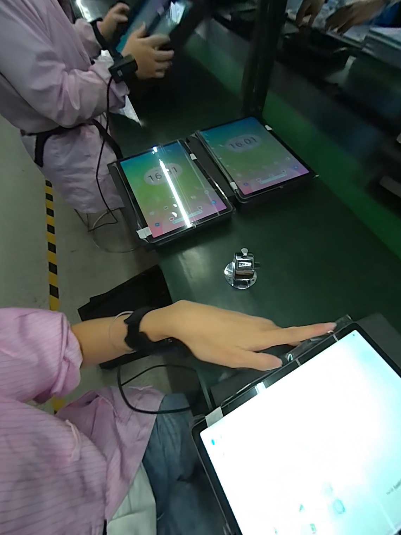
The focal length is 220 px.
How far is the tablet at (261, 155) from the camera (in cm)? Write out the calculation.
Edge pixels: (194, 135), (314, 176)
Real size ≈ 28.4 cm
Apparent size = √((314 - 194)² + (176 - 135)²) = 127 px
Depth = focal length · real size / apparent size = 220 · 28.4 / 127 = 49.2 cm
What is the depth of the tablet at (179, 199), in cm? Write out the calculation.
Edge pixels: (135, 231), (225, 195)
Real size ≈ 20.1 cm
Apparent size = √((225 - 135)² + (231 - 195)²) = 97 px
Depth = focal length · real size / apparent size = 220 · 20.1 / 97 = 45.6 cm
